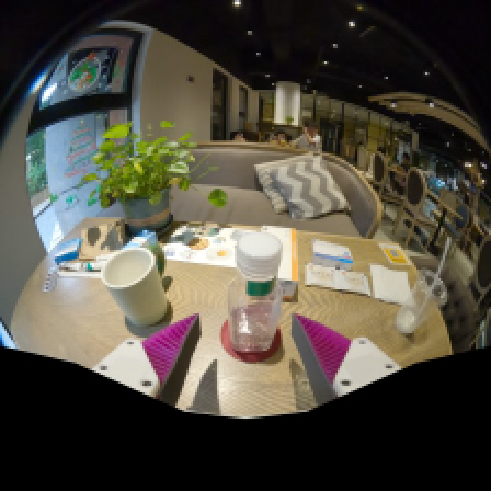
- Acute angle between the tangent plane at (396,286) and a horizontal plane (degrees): 1
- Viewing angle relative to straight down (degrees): 54
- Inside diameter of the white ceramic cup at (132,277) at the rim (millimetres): 78
